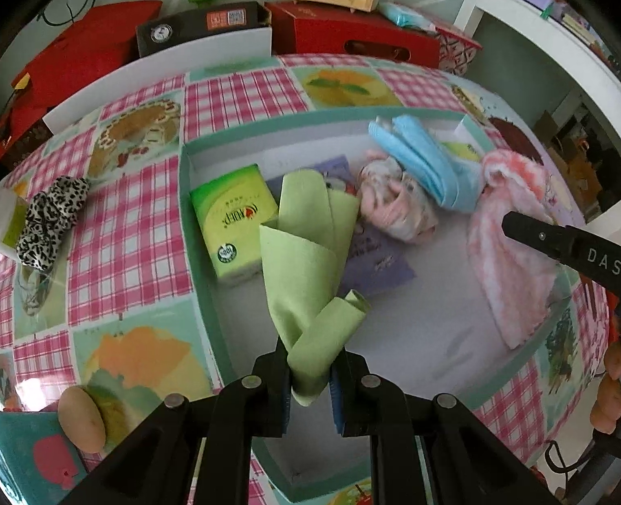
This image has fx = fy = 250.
Compute the norm of the vector from the spot at pixel (500, 133) to the green cloth near (308, 267).
Answer:
About 38.3 centimeters, straight-line.
Depth estimate for the spot at pixel (500, 133), please.
Answer:
I'd estimate 26.4 centimeters.
What distance separates the spot at pixel (210, 79) from the spot at pixel (421, 101)?
Answer:
Close to 25.6 centimeters.
How far is the spot at pixel (378, 276) located from the spot at pixel (263, 322)?
Answer:
Looks like 6.9 centimeters.
Does the gap between the lens and the green cloth near (308, 267) exceed 20 centimeters?
Answer:
nope
How far away does the spot at pixel (397, 66) sit from the point where this was shot?
Answer:
The depth is 28.7 centimeters.
